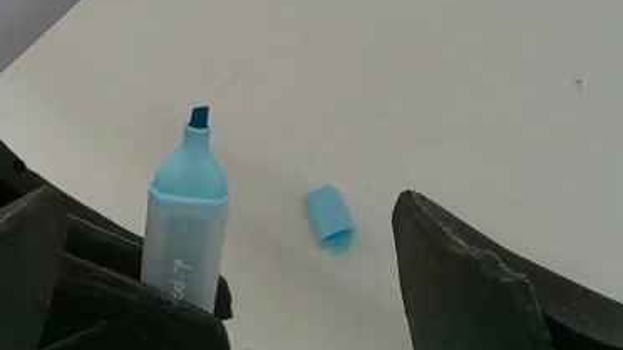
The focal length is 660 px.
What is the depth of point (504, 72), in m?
0.48
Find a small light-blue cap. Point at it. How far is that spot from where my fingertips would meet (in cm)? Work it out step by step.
Where the fingertips would meet: at (227, 208), depth ~ 14.9 cm
Small light-blue cap: at (327, 210), depth ~ 44.2 cm
Ahead = object depth - fingertip depth = 44.2 - 14.9 = 29.3 cm
Right of the fingertips ~ 5.5 cm
Down from the fingertips ~ 3.4 cm
Total distance = sqrt(ahead**2 + right**2 + down**2) = sqrt(29.3**2 + 5.5**2 + 3.4**2) = 30.0 cm
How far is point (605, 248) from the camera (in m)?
0.38
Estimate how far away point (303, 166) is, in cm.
49.1
